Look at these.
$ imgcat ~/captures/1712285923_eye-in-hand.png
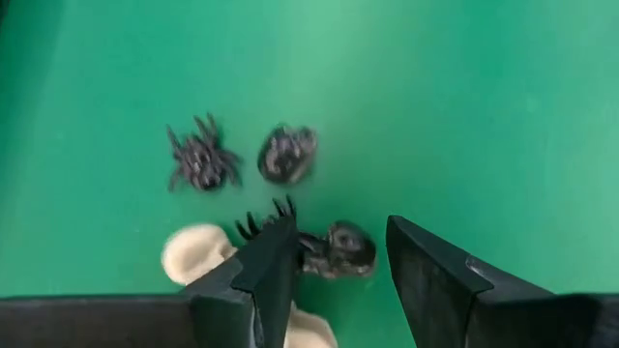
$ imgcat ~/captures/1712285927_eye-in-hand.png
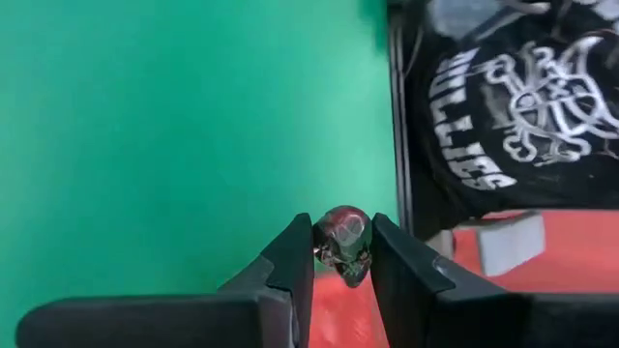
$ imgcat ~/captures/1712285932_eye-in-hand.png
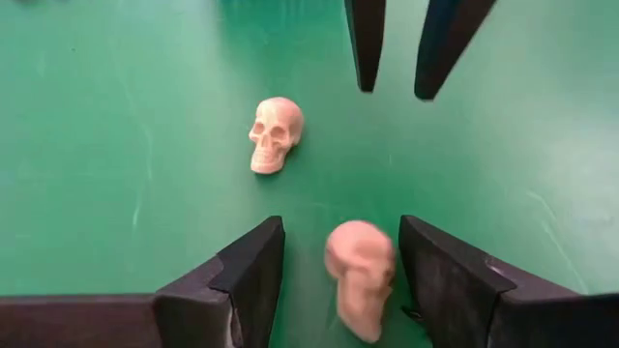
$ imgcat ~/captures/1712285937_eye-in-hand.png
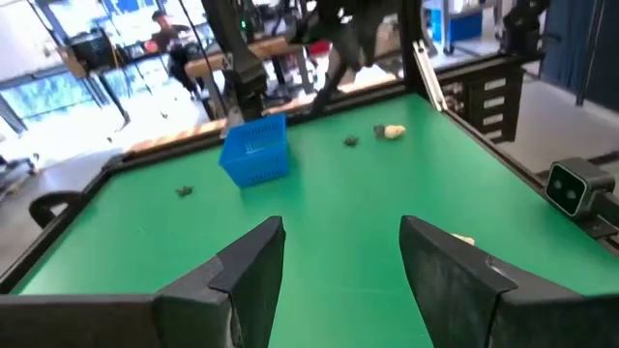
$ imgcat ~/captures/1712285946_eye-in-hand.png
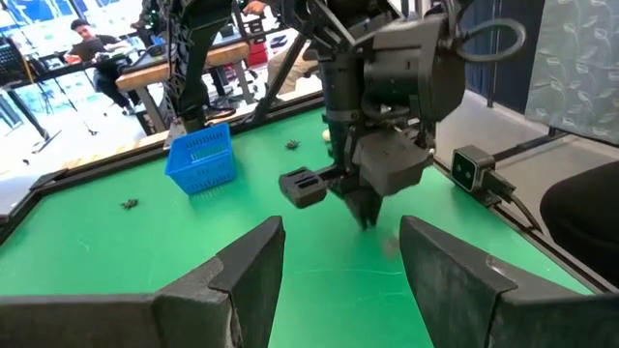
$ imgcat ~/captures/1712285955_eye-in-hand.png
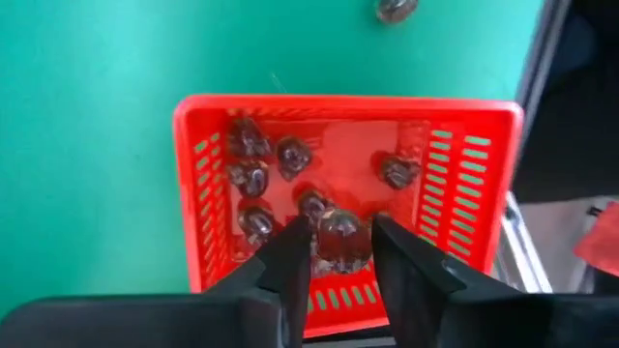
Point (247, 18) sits 5.8in from the camera.
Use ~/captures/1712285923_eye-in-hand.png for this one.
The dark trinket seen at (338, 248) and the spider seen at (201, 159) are 2.2in apart.
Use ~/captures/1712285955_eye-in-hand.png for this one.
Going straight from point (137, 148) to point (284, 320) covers 4.8in.
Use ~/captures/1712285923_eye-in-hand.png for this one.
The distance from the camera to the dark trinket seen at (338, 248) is 4.1in.
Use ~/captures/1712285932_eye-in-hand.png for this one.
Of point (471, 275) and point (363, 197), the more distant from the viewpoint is point (363, 197).
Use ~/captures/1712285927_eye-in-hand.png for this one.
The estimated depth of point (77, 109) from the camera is 6.1in.
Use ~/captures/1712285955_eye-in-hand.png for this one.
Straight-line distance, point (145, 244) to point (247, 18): 4.8in.
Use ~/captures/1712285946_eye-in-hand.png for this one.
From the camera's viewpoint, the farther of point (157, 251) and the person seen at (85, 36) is the person seen at (85, 36).
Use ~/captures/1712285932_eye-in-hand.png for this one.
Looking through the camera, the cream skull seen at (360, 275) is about 3.8in away.
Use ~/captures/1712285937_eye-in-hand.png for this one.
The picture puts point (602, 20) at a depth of 63.7in.
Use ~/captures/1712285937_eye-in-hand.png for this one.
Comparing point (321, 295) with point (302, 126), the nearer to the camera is point (321, 295).
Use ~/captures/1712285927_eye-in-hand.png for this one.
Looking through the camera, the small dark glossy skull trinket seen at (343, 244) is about 3.7in away.
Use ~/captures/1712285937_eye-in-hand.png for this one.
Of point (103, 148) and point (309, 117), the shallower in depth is point (309, 117).
